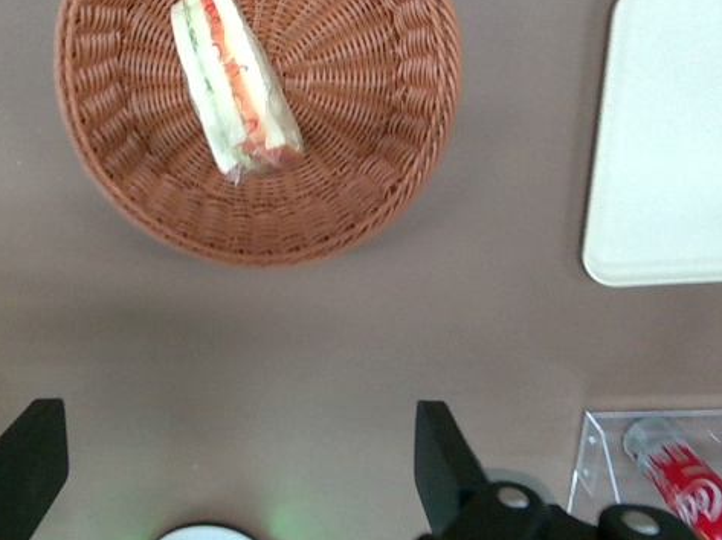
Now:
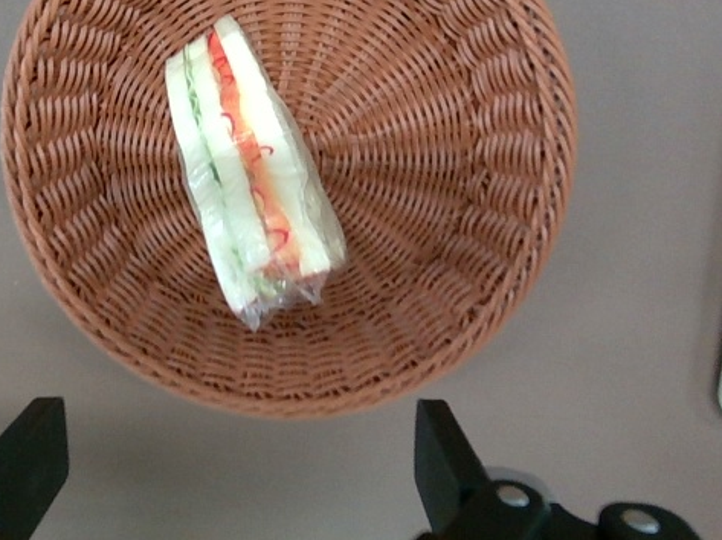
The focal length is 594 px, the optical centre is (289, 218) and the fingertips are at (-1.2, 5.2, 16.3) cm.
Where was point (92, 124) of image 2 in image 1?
[116, 54]
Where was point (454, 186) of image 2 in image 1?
[382, 99]
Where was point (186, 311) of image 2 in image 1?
[189, 195]
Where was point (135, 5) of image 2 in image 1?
out of view
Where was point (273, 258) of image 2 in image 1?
[248, 137]
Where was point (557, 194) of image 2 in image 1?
[449, 101]
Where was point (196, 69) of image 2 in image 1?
[193, 12]
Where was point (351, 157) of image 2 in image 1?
[307, 77]
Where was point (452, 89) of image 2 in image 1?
[379, 26]
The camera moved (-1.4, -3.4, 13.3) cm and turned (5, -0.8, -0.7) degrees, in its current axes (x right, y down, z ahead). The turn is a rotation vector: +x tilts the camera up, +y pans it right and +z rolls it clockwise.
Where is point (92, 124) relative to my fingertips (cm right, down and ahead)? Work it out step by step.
Same point in image 1: (116, 54)
Lens distortion: small
Corrected for the turn = (116, 54) rotated by (-5, 0.8, 0.7) degrees = (130, 107)
Parallax in x = 130 − 92 = 38 px
Pixels from centre = 130 − 289 = -159 px
Depth = (focal length × move right − pixels from centre × move ahead) / parallax = (594 × (-1.4) − (-159) × 13.3) / 38 = (-831.6 − (-2114.7)) / 38 = 1283.1 / 38 = 33.8 cm
Right of the camera = (x − centre x) × depth / focal length = (92 − 289) × 33.8 / 594 = -11.2 cm
Down from the camera = (y − centre y) × depth / focal length = (124 − 218) × 33.8 / 594 = -5.3 cm
From the fingertips = (right, down, depth) − fingertips = (-11.2, -5.3, 33.8) − (-1.2, 5.2, 16.3) = (-10.0, -10.5, 17.5) cm
Between the fingers? no
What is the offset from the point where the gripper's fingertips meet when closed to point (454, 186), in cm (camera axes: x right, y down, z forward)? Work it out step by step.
Same point in image 1: (382, 99)
Lens distortion: small
Corrected for the turn = (382, 99) rotated by (-5, 0.8, 0.7) degrees = (390, 153)
Parallax in x = 390 − 454 = -64 px
Pixels from centre = 390 − 289 = 101 px
Depth = (focal length × move right − pixels from centre × move ahead) / parallax = (594 × (-1.4) − 101 × 13.3) / (-64) = (-831.6 − 1343.3) / (-64) = -2174.9 / (-64) = 34.0 cm
Right of the camera = (x − centre x) × depth / focal length = (454 − 289) × 34.0 / 594 = 9.4 cm
Down from the camera = (y − centre y) × depth / focal length = (186 − 218) × 34.0 / 594 = -1.8 cm
From the fingertips = (right, down, depth) − fingertips = (9.4, -1.8, 34.0) − (-1.2, 5.2, 16.3) = (10.6, -7.0, 17.7) cm
Between the fingers? no
